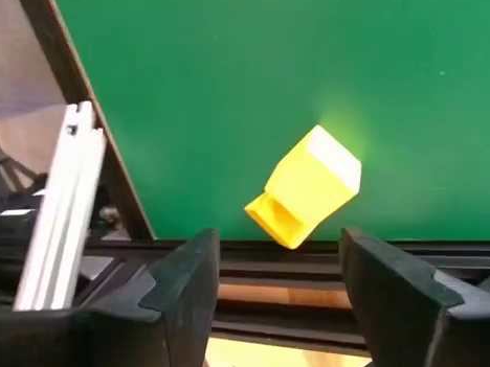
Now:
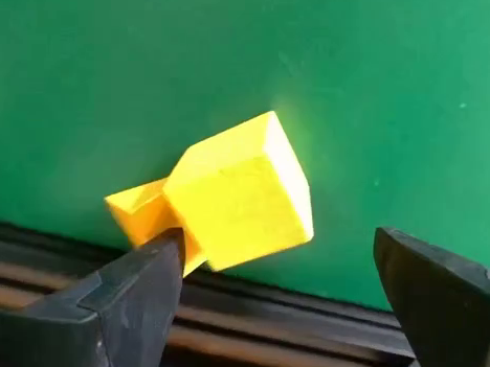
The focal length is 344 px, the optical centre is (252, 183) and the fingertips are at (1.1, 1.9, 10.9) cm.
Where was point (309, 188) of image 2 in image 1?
[361, 165]
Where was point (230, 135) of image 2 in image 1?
[298, 148]
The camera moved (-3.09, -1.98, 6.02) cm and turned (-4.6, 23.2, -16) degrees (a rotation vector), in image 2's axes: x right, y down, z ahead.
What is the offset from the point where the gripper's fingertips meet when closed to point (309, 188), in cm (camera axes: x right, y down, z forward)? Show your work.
Match in image 1: (361, 165)
Lens distortion: small
With the camera's turn undone = (361, 165) rotated by (4.6, -23.2, 16) degrees = (225, 149)
Disparity in x = 225 - 309 = -84 px
Pixels from centre = 225 - 252 = -27 px
Depth = (focal length × move right - pixels from centre × move ahead) / disparity = (344 × (-3.09) - (-27) × 6.02) / (-84) = (-1062.96 - (-162.54)) / (-84) = -900.42 / (-84) = 10.7 cm
Right of the camera = (x - centre x) × depth / focal length = (309 - 252) × 10.7 / 344 = 1.8 cm
Down from the camera = (y - centre y) × depth / focal length = (188 - 183) × 10.7 / 344 = 0.2 cm
From the fingertips = (right, down, depth) - fingertips = (1.8, 0.2, 10.7) - (1.1, 1.9, 10.9) = (0.7, -1.7, -0.2) cm
Between the fingers? maybe
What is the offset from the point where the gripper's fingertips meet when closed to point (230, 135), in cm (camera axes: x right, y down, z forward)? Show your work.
Match in image 1: (298, 148)
Lens distortion: small
With the camera's turn undone = (298, 148) rotated by (4.6, -23.2, 16) degrees = (170, 113)
Disparity in x = 170 - 230 = -60 px
Pixels from centre = 170 - 252 = -82 px
Depth = (focal length × move right - pixels from centre × move ahead) / disparity = (344 × (-3.09) - (-82) × 6.02) / (-60) = (-1062.96 - (-493.64)) / (-60) = -569.32 / (-60) = 9.5 cm
Right of the camera = (x - centre x) × depth / focal length = (230 - 252) × 9.5 / 344 = -0.6 cm
Down from the camera = (y - centre y) × depth / focal length = (135 - 183) × 9.5 / 344 = -1.3 cm
From the fingertips = (right, down, depth) - fingertips = (-0.6, -1.3, 9.5) - (1.1, 1.9, 10.9) = (-1.7, -3.2, -1.4) cm
Between the fingers? no
